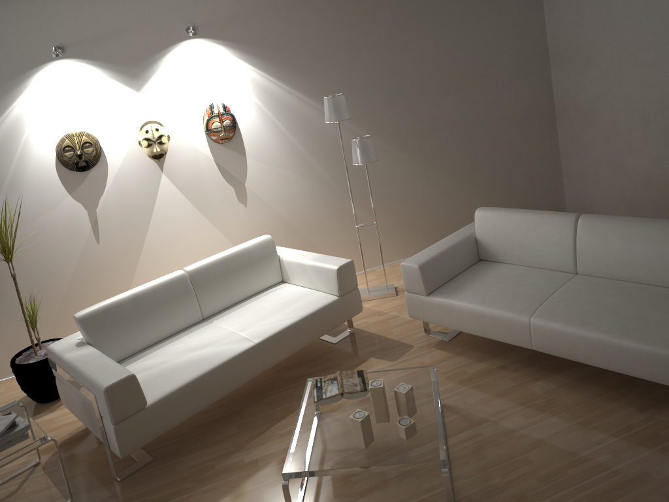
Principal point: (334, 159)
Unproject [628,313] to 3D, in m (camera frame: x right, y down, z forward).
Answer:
(1.51, 0.79, 2.93)

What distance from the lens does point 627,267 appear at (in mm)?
3268

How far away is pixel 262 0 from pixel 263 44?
36 cm

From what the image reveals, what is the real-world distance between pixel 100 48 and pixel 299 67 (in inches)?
61.7

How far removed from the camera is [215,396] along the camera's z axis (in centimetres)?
318

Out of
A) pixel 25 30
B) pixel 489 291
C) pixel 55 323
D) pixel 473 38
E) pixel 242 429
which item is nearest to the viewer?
pixel 242 429

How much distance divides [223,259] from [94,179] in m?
1.28

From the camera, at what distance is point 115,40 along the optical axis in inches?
172

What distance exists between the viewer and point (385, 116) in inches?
203

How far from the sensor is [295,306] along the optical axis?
3762 mm

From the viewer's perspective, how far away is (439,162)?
5.37 m

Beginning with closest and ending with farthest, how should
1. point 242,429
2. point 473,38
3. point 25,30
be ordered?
point 242,429
point 25,30
point 473,38

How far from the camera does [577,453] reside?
8.50ft

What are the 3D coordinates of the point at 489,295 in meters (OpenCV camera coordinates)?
(0.93, 0.81, 3.43)

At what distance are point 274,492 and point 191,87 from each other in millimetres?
2986

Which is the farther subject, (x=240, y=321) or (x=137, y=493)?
(x=240, y=321)

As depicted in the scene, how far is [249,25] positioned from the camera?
15.4ft

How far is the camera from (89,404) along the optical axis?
9.88 feet

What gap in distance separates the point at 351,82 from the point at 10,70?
2.65m

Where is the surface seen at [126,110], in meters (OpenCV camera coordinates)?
(-1.62, -0.38, 4.45)

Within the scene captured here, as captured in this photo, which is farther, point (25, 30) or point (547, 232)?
point (25, 30)

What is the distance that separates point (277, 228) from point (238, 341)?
62.8 inches

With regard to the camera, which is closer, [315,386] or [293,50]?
[315,386]
